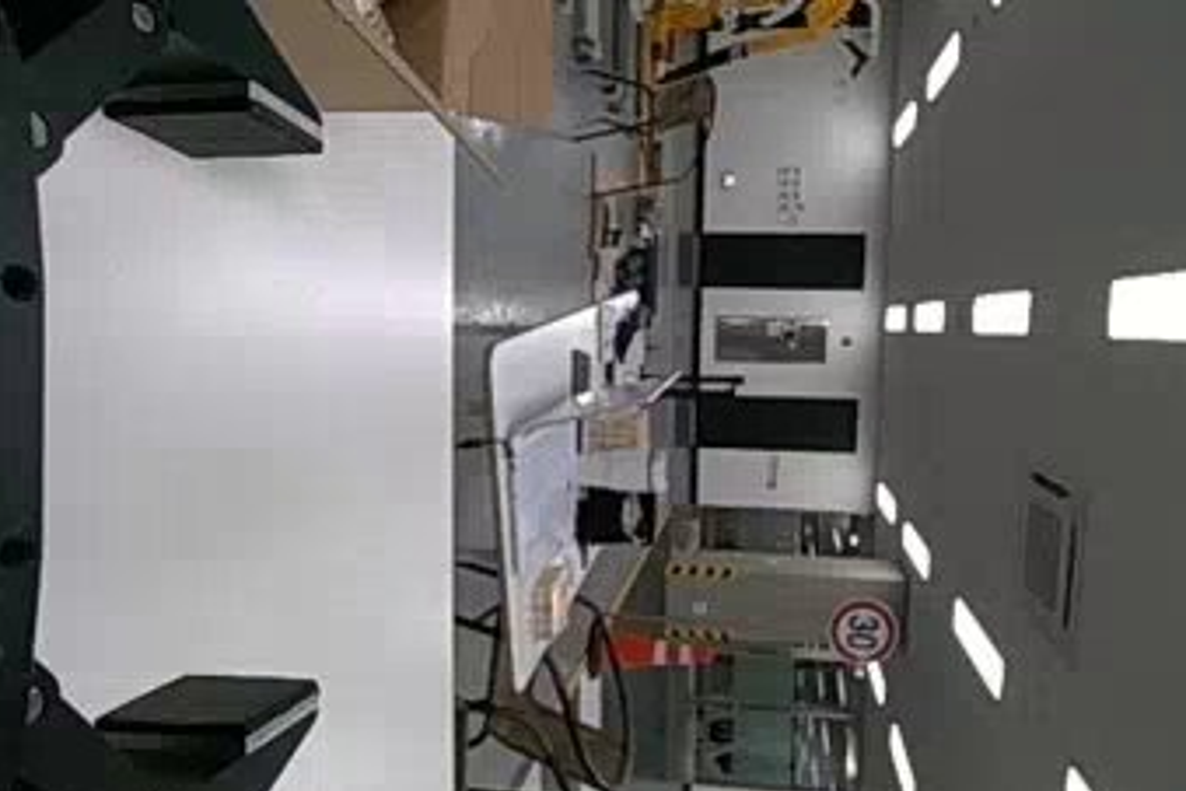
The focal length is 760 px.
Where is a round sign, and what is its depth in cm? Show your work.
Position in the image: (862, 628)
Endpoints: (830, 633), (897, 633)
Apparent size = 897 - 830 = 67 px
Physical size ≈ 43.9 cm
Distance = focal length * physical size / apparent size = 760 * 43.9 / 67 = 498.0 cm
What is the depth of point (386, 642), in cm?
60.0
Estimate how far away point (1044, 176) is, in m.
4.624
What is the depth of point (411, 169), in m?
0.634
